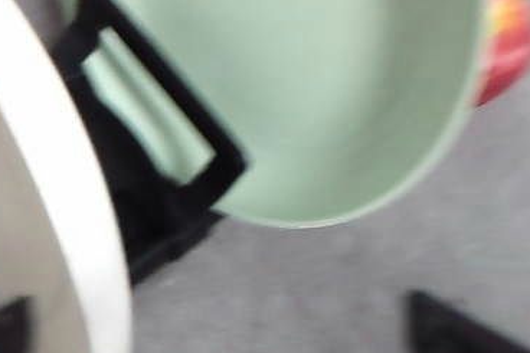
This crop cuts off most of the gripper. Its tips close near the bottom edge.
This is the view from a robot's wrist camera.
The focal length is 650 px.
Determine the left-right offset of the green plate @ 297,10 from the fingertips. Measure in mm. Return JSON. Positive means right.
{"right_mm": 30}
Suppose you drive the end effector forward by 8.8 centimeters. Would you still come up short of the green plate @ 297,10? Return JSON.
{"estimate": true}
